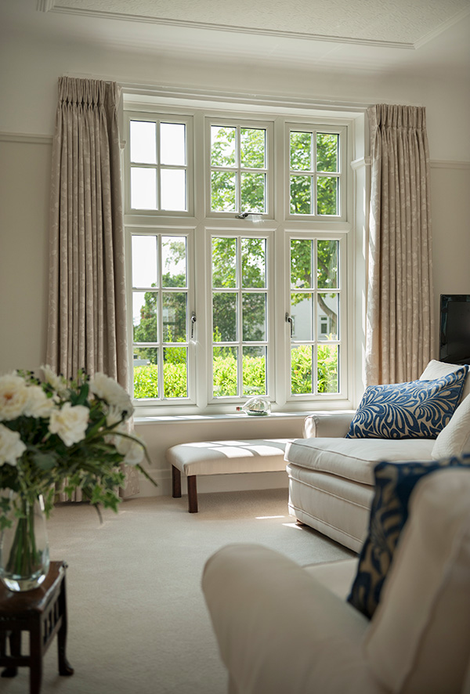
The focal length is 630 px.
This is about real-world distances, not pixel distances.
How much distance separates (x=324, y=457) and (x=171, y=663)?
1.55 m

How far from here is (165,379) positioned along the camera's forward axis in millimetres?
4844

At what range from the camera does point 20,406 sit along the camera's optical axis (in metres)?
1.52

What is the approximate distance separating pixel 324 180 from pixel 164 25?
1.74 metres

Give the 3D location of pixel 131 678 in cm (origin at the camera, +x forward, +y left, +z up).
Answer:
(205, 33, -107)

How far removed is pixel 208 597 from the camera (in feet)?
4.78

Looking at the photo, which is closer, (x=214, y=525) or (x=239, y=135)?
(x=214, y=525)

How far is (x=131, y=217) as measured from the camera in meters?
4.71

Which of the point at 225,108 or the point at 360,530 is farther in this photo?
the point at 225,108

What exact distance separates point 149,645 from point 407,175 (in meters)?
3.91

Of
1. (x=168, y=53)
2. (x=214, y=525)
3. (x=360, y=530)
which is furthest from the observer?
(x=168, y=53)

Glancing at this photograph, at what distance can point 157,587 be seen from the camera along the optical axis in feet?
9.35

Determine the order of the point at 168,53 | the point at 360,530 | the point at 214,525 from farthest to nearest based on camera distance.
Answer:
the point at 168,53, the point at 214,525, the point at 360,530

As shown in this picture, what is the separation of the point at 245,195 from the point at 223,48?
1.07 m

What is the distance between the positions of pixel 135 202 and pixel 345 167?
1735 mm

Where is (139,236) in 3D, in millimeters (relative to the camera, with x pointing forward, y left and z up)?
(4777, 716, 828)

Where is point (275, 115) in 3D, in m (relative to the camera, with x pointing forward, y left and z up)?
(5.00, -0.32, 1.82)

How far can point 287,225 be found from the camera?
5031 millimetres

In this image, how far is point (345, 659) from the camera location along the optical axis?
1.08 metres

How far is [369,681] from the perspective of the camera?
1.03m

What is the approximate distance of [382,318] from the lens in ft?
15.9

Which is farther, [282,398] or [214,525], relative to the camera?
[282,398]

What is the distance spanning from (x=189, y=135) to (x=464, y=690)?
449cm
